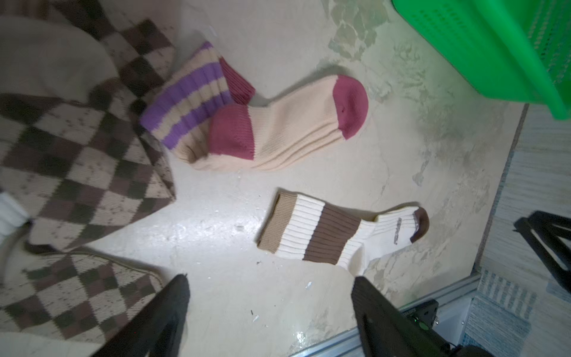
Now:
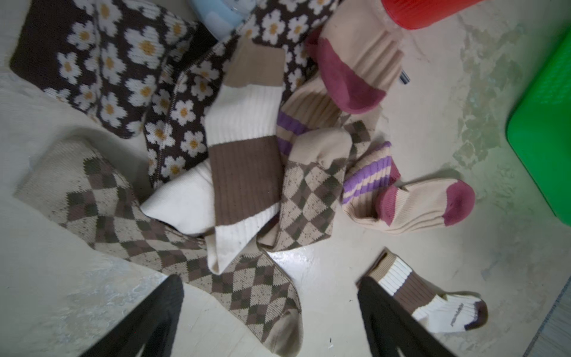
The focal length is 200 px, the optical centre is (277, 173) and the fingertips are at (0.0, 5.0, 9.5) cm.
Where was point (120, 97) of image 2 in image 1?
out of view
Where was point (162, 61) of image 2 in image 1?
out of view
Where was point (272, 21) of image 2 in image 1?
out of view
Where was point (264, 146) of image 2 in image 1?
out of view
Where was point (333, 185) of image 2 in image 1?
[112, 126]
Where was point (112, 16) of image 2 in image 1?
out of view
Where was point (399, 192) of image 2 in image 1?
[253, 112]
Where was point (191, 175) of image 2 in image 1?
out of view
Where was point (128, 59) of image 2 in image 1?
out of view
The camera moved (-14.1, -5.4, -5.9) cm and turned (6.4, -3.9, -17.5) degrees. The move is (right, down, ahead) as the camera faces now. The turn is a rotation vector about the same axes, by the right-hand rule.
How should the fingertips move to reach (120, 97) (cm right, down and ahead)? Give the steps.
In image 1: out of view, so can't triangulate
Depth: about 11.8 cm
Right of the camera: about -9.2 cm
Down from the camera: about -4.2 cm
Offset = (right, down, depth) - fingertips = (-9.2, -4.2, 11.8) - (0.0, 5.0, 9.5) = (-9.2, -9.2, 2.3) cm
Would the fingertips close on that exact spot? no
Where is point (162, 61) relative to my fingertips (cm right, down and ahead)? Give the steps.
In image 1: out of view, so can't triangulate
Depth: about 12.3 cm
Right of the camera: about -7.1 cm
Down from the camera: about -6.5 cm
Offset = (right, down, depth) - fingertips = (-7.1, -6.5, 12.3) - (0.0, 5.0, 9.5) = (-7.1, -11.5, 2.8) cm
Would the fingertips close on that exact spot? no
